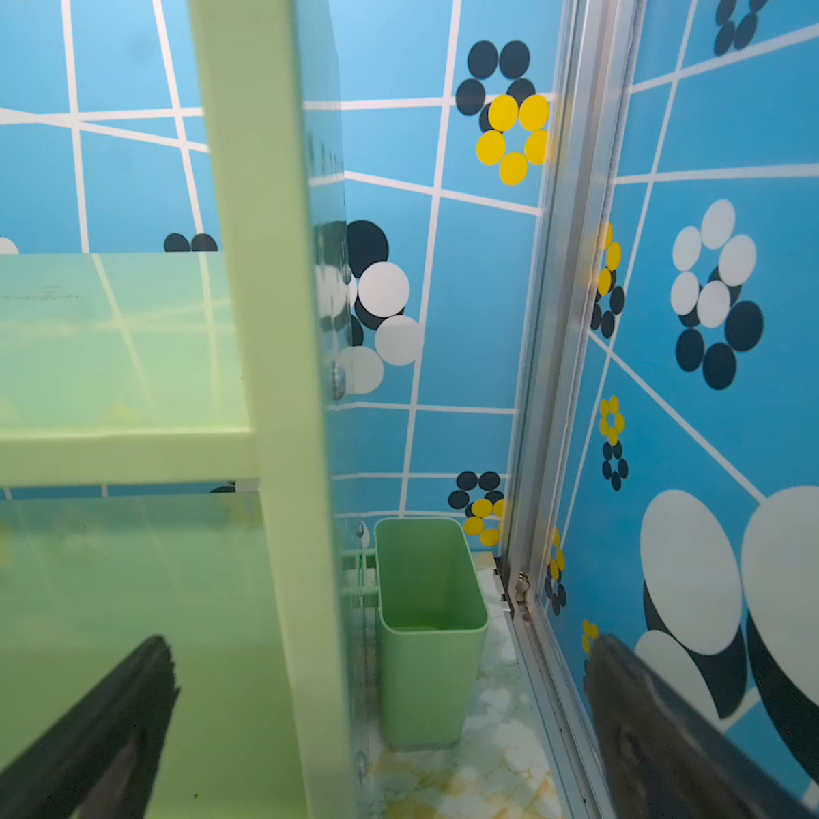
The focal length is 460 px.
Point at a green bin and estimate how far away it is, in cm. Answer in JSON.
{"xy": [431, 561], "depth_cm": 32.5}
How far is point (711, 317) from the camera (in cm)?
22.7
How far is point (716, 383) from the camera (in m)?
0.226
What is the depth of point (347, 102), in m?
0.320
